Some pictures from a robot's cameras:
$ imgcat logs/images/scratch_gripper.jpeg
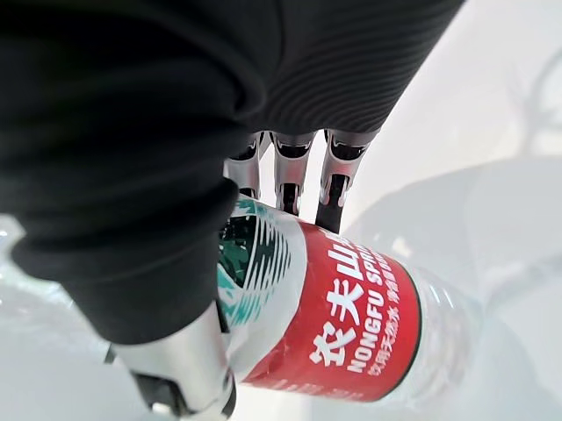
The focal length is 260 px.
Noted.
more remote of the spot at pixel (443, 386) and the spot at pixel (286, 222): The spot at pixel (443, 386).
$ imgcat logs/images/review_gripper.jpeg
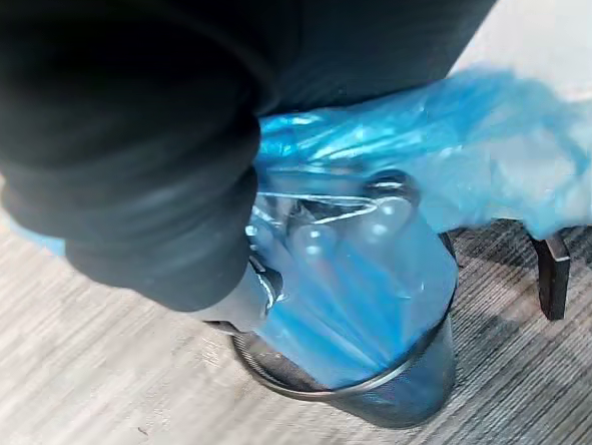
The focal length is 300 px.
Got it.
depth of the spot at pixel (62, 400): 61.5 cm.
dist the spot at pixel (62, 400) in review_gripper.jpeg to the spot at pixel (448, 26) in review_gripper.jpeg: 87.0 cm.
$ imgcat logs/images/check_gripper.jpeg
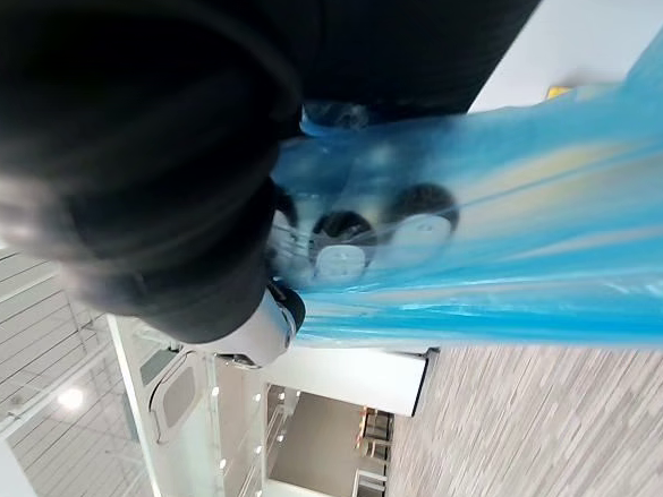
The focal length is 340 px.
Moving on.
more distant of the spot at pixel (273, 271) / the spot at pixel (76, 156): The spot at pixel (273, 271).
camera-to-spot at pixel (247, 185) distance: 5.4 cm.
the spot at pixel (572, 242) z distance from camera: 9.3 cm.
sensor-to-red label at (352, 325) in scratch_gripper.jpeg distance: 10.0 cm.
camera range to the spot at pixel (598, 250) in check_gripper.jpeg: 9.0 cm.
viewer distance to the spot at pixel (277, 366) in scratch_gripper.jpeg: 9.1 cm.
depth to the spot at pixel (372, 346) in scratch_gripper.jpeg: 10.4 cm.
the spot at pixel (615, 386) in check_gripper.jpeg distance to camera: 115.5 cm.
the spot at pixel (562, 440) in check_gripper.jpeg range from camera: 136.6 cm.
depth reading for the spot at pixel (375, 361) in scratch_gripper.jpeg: 10.6 cm.
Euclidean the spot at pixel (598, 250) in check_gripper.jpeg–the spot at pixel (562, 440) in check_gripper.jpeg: 170.9 cm.
